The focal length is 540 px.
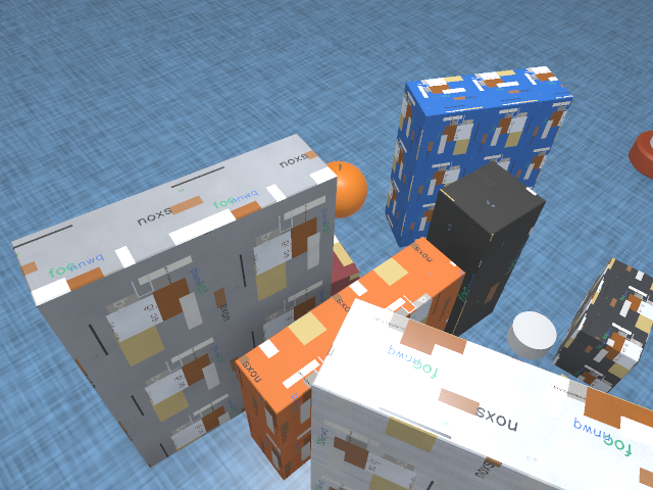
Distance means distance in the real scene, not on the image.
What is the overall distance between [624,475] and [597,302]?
1.199 ft

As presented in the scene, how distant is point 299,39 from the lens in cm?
101.7

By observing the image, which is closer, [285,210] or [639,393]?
[285,210]

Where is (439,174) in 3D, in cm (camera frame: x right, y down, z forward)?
(12.9, -8.1, 60.7)

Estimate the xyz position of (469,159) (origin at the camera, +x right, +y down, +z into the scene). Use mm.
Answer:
(163, -97, 601)

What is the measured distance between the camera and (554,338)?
58.8cm

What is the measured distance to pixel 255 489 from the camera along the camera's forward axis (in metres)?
0.506

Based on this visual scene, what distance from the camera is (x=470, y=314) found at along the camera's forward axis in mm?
586

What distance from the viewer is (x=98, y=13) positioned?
104.9 centimetres

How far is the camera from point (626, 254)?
70.0cm

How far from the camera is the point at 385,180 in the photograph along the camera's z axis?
0.778 m

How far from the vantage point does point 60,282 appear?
0.313m

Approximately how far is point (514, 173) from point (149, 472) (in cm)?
51.1

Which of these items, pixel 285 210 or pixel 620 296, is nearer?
pixel 285 210

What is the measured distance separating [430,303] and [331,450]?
19.0 cm

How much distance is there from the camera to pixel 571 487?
226 mm

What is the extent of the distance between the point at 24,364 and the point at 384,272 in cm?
39.7

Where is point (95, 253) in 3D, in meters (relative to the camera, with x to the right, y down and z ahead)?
(-0.137, 0.005, 0.327)

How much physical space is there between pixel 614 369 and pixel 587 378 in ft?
0.133

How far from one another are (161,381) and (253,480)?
15.5 centimetres
